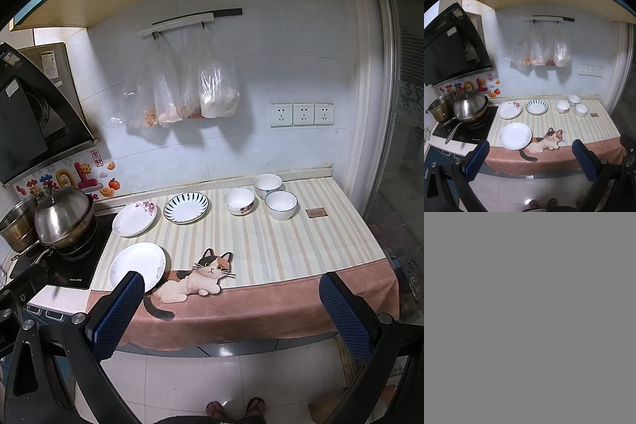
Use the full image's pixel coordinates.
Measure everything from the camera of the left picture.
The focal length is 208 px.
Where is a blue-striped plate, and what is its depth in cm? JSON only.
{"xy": [185, 207], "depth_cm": 81.3}
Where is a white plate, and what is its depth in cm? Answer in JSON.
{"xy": [138, 265], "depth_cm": 60.5}
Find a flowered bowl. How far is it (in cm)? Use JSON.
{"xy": [238, 200], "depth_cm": 76.1}
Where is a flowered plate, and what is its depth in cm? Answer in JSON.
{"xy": [134, 218], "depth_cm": 79.5}
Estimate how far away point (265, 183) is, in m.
0.794
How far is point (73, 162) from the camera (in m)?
0.698
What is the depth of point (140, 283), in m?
0.102
